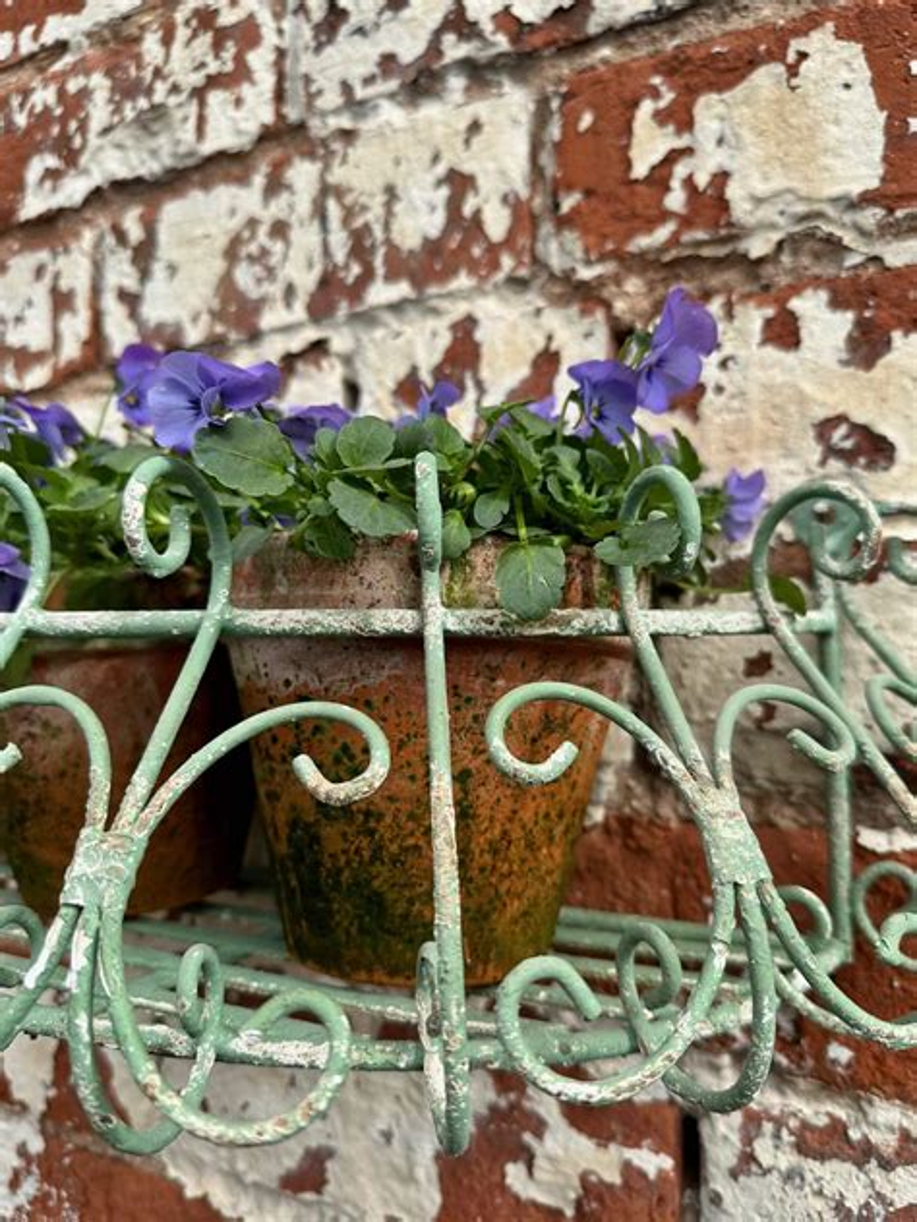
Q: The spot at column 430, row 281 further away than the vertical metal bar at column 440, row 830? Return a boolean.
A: True
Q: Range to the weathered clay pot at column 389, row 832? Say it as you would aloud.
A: Forty-eight centimetres.
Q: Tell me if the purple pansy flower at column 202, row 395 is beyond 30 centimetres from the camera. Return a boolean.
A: True
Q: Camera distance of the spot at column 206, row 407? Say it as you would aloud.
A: Forty-nine centimetres.
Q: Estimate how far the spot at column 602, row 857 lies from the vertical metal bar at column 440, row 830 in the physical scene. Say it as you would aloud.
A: Twenty-one centimetres.
